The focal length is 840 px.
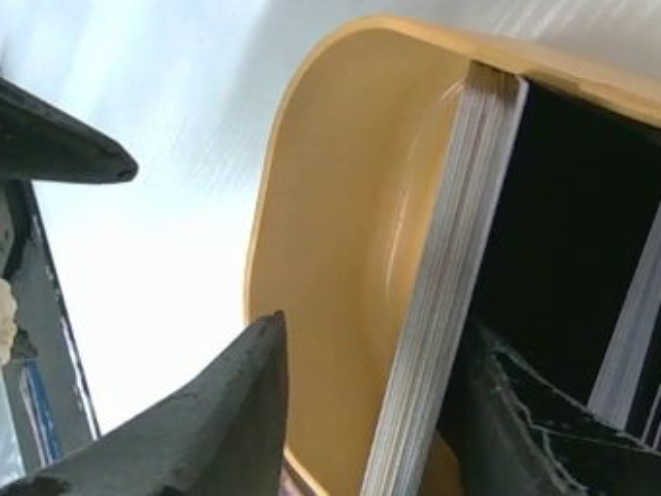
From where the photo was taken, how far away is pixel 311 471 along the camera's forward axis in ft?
0.617

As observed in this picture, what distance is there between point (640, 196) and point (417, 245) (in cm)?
7.4

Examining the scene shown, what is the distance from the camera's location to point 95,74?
403 mm

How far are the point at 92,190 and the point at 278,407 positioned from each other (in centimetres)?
30.8

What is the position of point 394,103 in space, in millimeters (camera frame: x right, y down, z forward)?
(15, -34, 195)

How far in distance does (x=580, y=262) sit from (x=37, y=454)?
16.49 inches

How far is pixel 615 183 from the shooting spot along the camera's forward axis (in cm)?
14.4

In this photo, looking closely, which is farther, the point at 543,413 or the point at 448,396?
the point at 448,396

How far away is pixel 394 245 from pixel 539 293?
0.062 m

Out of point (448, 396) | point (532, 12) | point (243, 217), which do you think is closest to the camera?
point (448, 396)

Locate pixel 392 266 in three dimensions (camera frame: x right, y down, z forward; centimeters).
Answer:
(1.6, 0.5, 21.4)

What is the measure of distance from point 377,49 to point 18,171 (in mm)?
128

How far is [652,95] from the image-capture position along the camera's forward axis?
0.123 m

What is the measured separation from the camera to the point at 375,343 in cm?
21.6

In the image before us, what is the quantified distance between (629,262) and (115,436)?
0.093m

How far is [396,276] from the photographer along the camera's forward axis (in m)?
0.214

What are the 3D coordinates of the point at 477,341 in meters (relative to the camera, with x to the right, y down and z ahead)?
(0.022, 0.014, 0.125)

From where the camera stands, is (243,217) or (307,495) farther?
(243,217)

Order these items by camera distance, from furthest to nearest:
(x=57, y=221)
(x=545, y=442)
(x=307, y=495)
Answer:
(x=57, y=221)
(x=307, y=495)
(x=545, y=442)

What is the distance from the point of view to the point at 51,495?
0.073m

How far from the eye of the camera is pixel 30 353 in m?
0.480

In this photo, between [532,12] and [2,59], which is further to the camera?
[2,59]

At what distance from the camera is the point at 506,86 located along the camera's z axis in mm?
140
